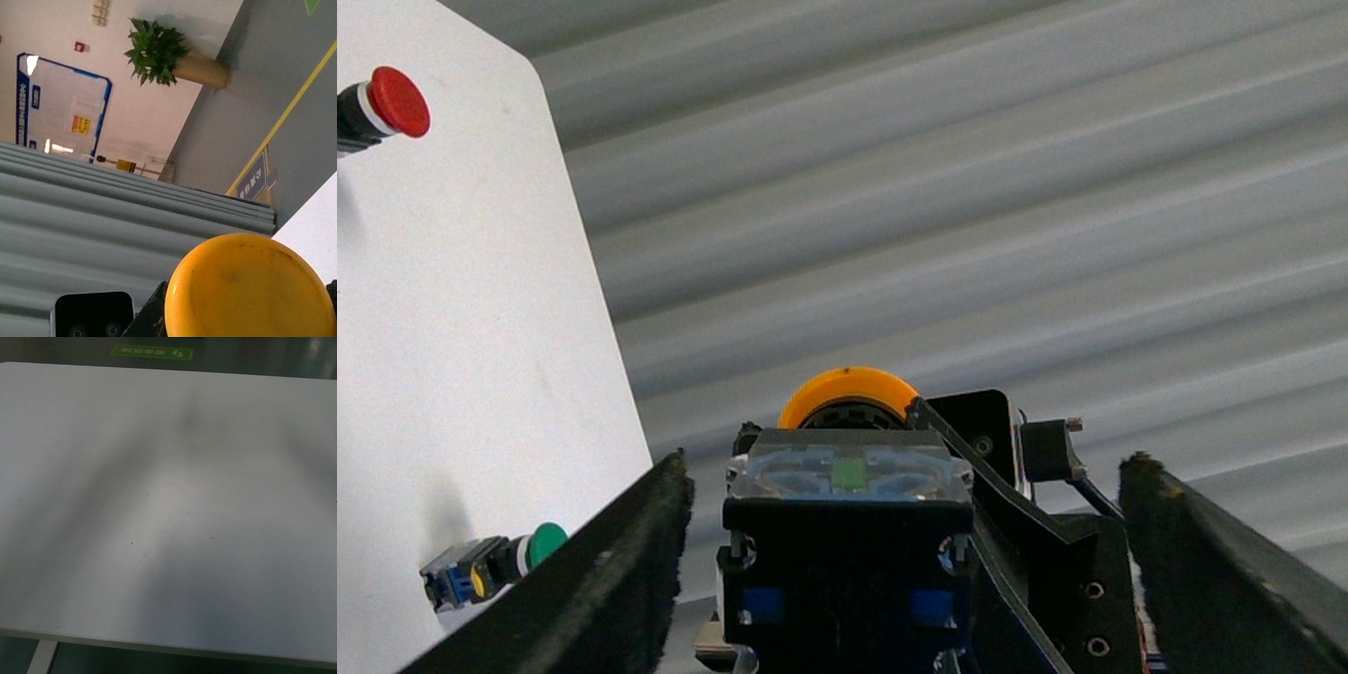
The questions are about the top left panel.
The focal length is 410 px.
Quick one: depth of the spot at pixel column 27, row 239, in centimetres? Approx. 179.1 cm
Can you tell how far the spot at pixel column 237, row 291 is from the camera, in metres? Approx. 0.076 m
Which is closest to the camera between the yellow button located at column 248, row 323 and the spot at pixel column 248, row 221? The yellow button located at column 248, row 323
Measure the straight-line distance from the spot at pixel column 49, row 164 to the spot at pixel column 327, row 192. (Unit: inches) Approx. 66.4 in
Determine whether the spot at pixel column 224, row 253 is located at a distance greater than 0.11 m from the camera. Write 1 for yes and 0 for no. 0
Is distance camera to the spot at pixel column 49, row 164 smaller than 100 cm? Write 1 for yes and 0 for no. 0
